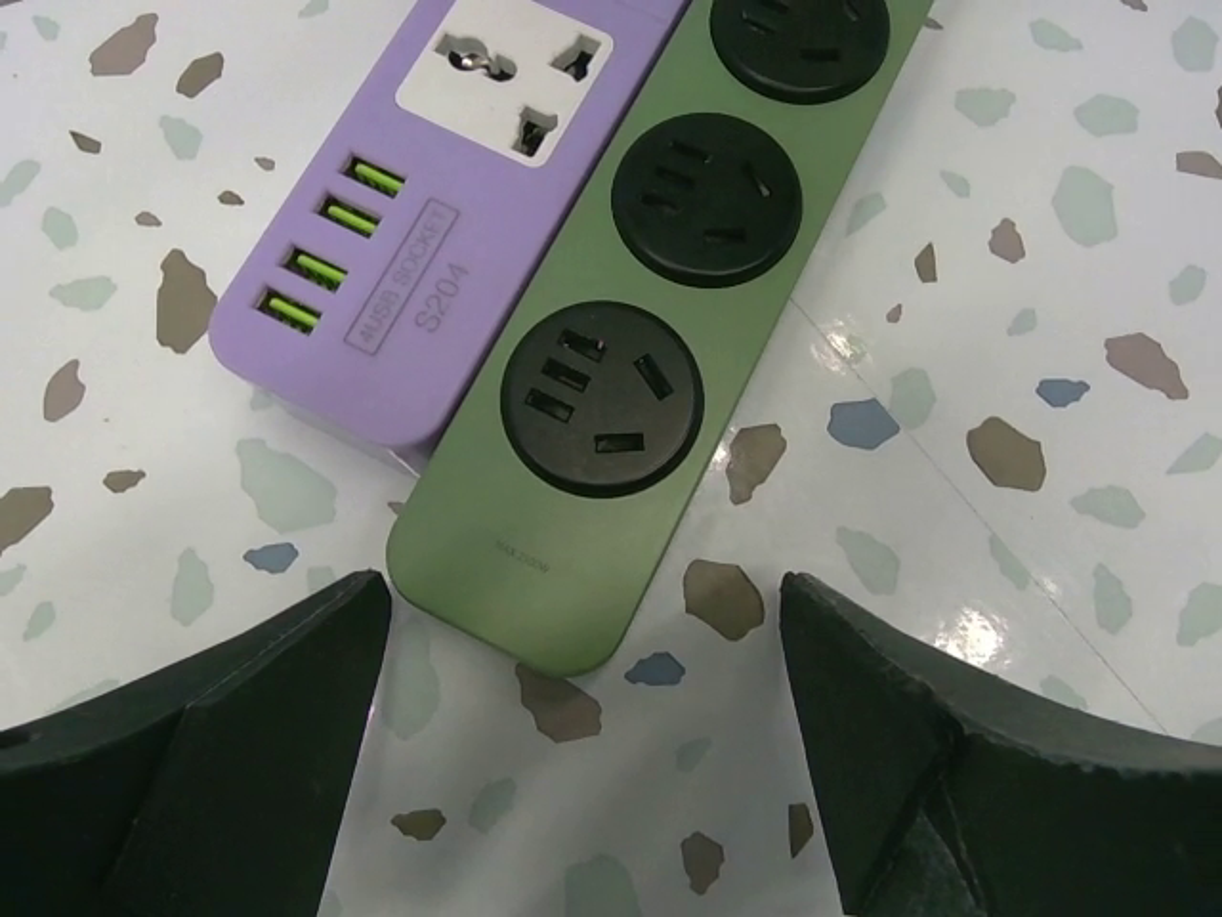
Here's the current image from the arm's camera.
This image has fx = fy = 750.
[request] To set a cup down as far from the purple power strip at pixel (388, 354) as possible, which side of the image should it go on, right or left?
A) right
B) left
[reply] A
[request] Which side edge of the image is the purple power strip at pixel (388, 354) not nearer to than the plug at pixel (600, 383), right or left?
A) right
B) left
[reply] A
